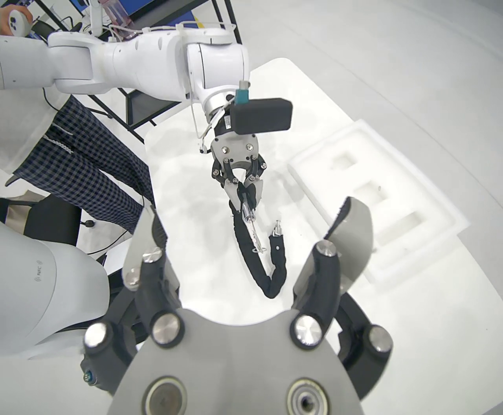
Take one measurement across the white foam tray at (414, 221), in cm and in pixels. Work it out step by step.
True size ≈ 32.5 cm
Edge pixels: (333, 135), (425, 261)
Apparent size = sqrt((425 - 333)^2 + (261 - 135)^2) = 156 px
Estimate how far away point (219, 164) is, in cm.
29.3
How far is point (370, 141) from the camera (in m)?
0.41
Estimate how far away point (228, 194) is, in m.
0.30
